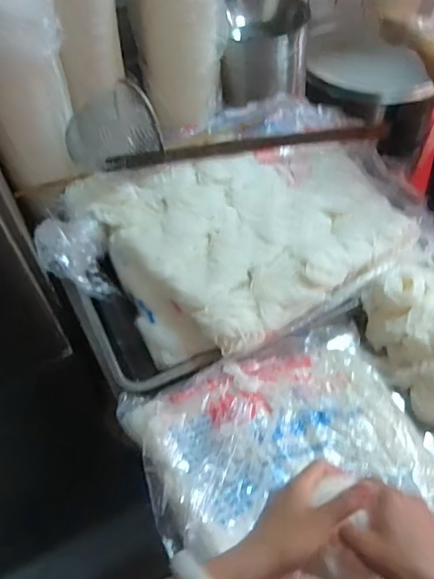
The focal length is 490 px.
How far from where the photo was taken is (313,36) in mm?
1424

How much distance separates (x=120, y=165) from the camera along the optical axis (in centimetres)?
79.6

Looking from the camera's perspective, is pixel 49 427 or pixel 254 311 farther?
pixel 49 427

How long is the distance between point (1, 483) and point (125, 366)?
1.763 feet

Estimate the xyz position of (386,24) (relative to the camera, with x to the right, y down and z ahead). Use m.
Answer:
(0.338, -0.526, 0.999)

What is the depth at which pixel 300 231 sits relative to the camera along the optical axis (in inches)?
29.92

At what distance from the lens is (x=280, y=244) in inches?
29.30

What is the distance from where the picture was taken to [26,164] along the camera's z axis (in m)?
0.836

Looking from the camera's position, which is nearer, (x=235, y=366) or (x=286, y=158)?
(x=235, y=366)

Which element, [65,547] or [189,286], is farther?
[65,547]

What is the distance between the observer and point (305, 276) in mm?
690

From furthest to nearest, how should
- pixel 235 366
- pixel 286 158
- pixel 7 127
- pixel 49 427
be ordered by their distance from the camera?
1. pixel 49 427
2. pixel 286 158
3. pixel 7 127
4. pixel 235 366

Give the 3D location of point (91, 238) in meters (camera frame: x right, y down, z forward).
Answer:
(-0.198, -0.079, 0.801)

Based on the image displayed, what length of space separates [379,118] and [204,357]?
88.6cm

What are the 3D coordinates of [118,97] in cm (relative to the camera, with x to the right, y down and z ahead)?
(-16.3, -31.8, 85.3)

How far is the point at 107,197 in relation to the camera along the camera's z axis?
82.1 cm

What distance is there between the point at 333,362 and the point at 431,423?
0.162 m

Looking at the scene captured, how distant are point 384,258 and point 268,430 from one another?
31.6 centimetres

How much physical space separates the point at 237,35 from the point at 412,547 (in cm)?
93.8

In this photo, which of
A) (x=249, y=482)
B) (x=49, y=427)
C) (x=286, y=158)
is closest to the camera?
(x=249, y=482)

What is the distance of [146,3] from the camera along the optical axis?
82.7 centimetres

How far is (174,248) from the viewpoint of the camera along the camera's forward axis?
2.429ft

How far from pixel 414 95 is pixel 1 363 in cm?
115.3
